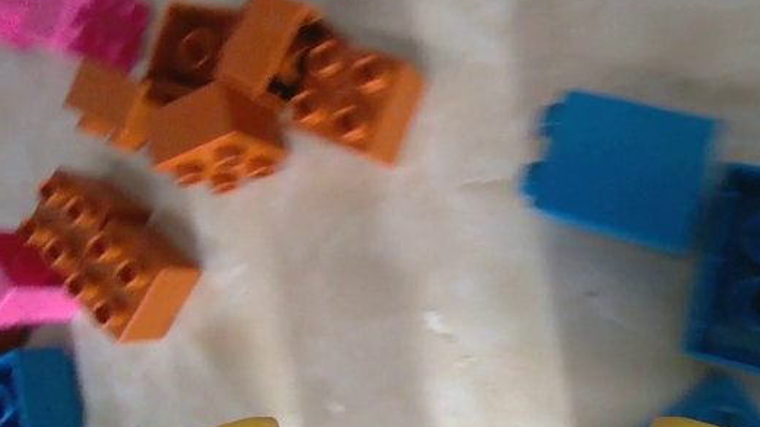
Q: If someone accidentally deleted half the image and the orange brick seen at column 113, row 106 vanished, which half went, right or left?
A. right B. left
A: B.
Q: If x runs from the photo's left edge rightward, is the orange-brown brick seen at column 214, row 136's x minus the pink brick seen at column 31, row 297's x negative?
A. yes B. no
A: B.
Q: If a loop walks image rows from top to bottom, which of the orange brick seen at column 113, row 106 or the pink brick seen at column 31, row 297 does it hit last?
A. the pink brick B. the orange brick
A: A.
